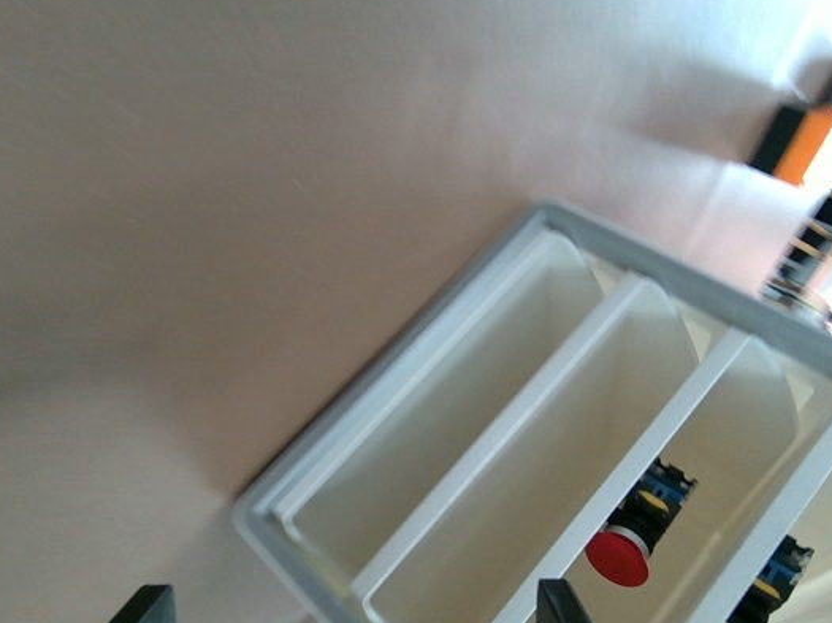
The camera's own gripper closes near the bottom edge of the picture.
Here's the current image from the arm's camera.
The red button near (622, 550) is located 24 cm from the end effector's fingertips.
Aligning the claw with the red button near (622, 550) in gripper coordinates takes 14 cm right and 6 cm down.
